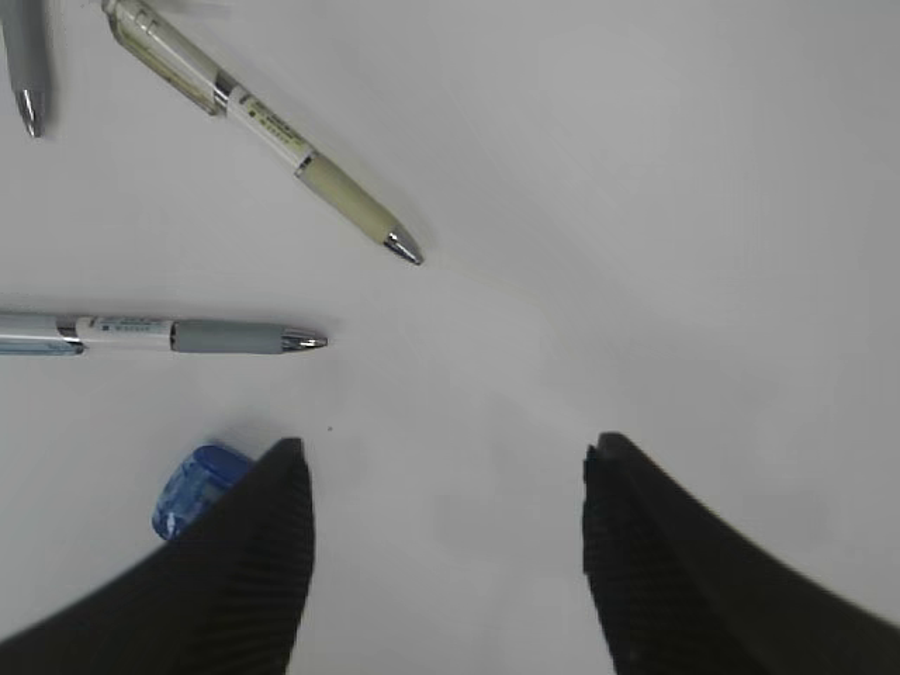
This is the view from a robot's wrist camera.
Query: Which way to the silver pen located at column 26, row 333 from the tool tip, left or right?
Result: Left.
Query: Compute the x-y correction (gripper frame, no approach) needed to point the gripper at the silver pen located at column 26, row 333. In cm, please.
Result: Left 14.8 cm; down 3.7 cm.
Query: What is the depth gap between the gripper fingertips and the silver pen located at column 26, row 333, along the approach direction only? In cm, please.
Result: 12.8 cm.
